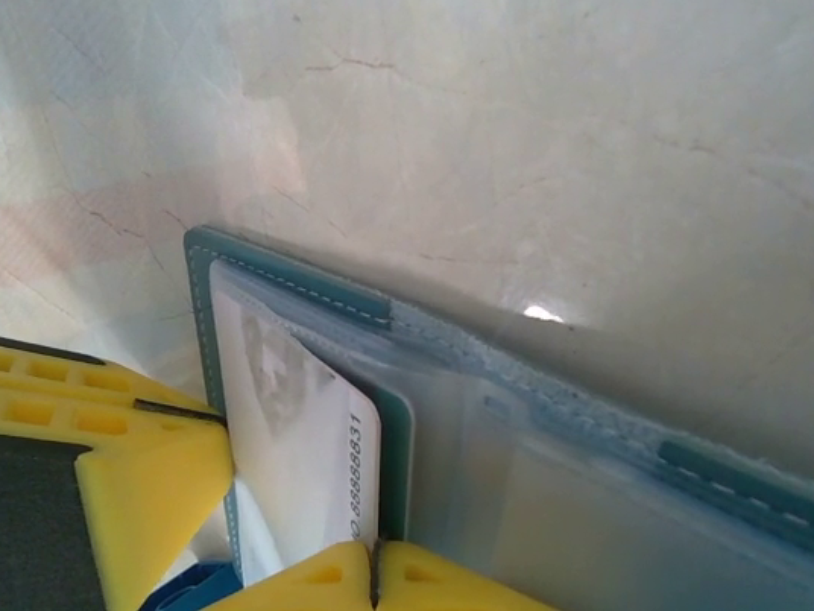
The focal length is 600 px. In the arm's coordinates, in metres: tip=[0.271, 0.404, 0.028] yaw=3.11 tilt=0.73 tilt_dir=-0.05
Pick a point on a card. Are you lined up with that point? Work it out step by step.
Card: pixel (304, 426)
Spot straight below the gripper: (405, 550)
Offset right in the image ≈ -0.020 m
Offset up in the image ≈ 0.015 m
Image right, in the arm's axes = (cos(yaw), sin(yaw)) = (cos(3.11), sin(3.11)) = (-1.000, 0.032)
Image up, in the arm's axes = (-sin(yaw), cos(yaw)) = (-0.032, -1.000)
Move = offset right * image right + offset up * image up = -0.020 * (-1.000, 0.032) + 0.015 * (-0.032, -1.000) = (0.020, -0.016) m
Target = tip + move = (0.271, 0.404) + (0.020, -0.016) = (0.291, 0.388) m
Length of the move = sqrt(0.020^2 + (-0.016)^2) = 0.026 m
Lined up (within 0.02 m)? 0.026 >= 0.02, so no
